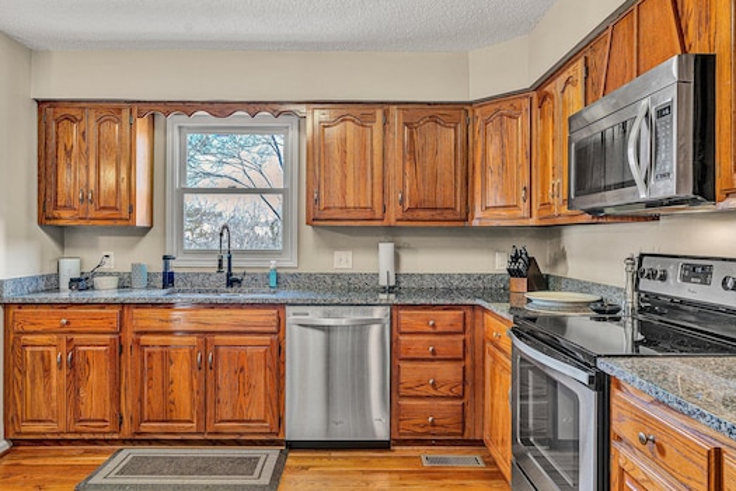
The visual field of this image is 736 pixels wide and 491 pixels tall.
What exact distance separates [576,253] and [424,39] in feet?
5.00

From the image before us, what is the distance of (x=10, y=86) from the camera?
3.58m

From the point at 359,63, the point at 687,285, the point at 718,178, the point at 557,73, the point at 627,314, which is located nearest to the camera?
the point at 718,178

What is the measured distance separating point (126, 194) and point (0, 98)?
2.74 ft

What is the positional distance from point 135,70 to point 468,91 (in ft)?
6.72

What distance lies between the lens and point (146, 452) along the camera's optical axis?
3458 mm

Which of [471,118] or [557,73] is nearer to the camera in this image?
[557,73]

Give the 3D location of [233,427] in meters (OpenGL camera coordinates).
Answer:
(-0.77, -1.03, -3.52)

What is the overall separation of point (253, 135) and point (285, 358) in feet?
5.11

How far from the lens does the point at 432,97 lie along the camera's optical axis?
148 inches

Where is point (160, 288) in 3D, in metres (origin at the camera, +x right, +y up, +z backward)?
(-1.35, -0.28, -4.04)

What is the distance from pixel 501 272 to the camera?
4052mm

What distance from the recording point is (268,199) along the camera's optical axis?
4.17 m

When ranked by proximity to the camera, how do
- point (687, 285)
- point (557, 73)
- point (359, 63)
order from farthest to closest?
point (359, 63)
point (557, 73)
point (687, 285)

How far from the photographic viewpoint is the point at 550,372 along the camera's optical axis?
210 cm

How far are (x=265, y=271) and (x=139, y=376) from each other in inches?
40.3

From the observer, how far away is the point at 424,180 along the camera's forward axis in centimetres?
378

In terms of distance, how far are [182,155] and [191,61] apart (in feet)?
2.15

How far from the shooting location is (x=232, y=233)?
4.17 m

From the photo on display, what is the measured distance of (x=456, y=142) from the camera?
3784mm

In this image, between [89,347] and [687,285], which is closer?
[687,285]

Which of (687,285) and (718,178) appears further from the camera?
(687,285)

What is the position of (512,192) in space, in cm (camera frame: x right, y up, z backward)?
(83, 30, -352)
